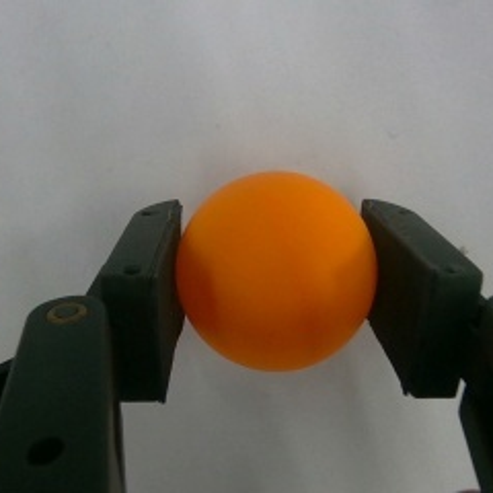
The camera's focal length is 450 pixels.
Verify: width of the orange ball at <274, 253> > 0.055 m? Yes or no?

no

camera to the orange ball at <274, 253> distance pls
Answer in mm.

The camera sees the orange ball at <274, 253> at a depth of 84 mm.

